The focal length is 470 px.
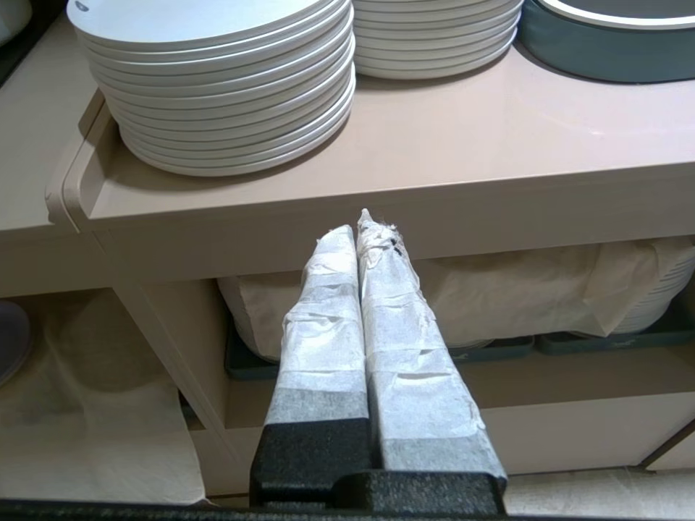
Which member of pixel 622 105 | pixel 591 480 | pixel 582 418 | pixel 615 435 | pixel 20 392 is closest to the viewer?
pixel 622 105

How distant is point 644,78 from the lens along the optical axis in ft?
1.573

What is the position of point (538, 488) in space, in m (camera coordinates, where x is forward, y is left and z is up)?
(1.047, -0.423, -0.509)

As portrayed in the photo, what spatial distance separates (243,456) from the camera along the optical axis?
0.824 metres

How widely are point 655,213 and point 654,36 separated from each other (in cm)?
16.5

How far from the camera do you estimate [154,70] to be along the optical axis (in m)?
0.327

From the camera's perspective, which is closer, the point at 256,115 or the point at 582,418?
the point at 256,115

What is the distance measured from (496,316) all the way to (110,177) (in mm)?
566

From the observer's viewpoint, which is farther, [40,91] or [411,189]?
[40,91]

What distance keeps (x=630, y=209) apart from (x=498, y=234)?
0.122 metres

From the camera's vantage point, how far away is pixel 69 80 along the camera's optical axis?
1.824 feet

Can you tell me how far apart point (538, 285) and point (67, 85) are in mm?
683

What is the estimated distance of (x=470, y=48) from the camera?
0.484 metres

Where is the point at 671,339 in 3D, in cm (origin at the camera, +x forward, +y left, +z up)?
(84.1, -56.8, -14.0)

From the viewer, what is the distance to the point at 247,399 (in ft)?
2.572

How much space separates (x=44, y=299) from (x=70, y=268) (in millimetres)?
524

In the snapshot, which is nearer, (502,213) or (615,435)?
(502,213)

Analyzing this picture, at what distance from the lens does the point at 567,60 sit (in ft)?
1.617

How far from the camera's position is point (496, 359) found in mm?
818

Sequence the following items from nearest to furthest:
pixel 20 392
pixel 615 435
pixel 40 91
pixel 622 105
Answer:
pixel 622 105 → pixel 40 91 → pixel 20 392 → pixel 615 435

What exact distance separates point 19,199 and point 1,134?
13.6 cm

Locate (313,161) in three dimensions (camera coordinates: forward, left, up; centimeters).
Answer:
(42.1, 3.2, 9.0)

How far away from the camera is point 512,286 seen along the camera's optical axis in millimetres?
676
